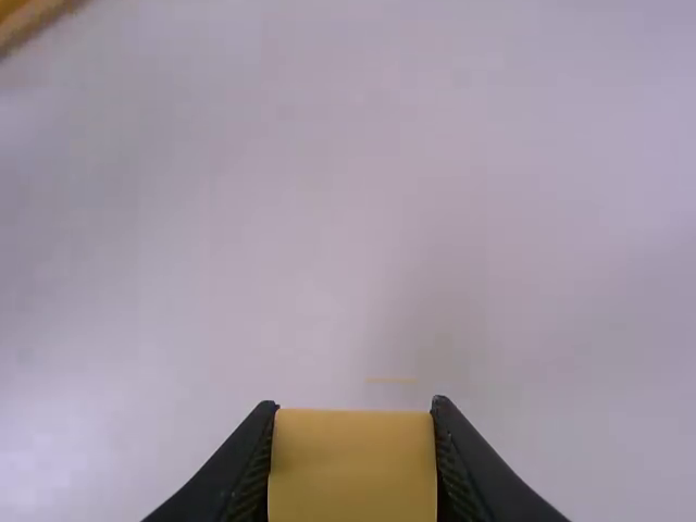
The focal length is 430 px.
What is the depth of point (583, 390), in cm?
18.4
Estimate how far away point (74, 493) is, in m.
0.219
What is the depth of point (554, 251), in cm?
19.1
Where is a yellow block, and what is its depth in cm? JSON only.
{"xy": [344, 467], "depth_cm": 7.9}
